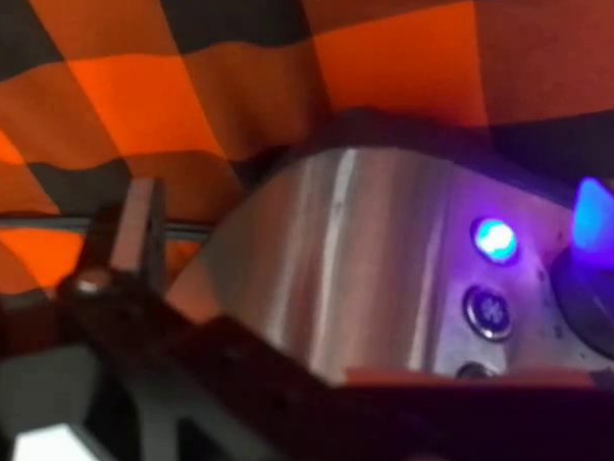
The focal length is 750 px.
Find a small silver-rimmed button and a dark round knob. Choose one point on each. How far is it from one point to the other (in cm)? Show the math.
Small silver-rimmed button: at (490, 312), depth ≈ 15.2 cm
Dark round knob: at (581, 314), depth ≈ 15.3 cm
Difference across the image ≈ 1.9 cm
Depth difference = 15.3 − 15.2 = 0.1 cm
Total distance = √(difference across the image² + depth difference²) = √(1.9² + 0.1²) = 1.9 cm
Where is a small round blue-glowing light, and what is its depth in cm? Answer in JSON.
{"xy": [496, 241], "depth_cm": 16.2}
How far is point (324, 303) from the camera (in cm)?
15.7
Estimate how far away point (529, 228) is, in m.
0.166
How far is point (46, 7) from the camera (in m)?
0.205
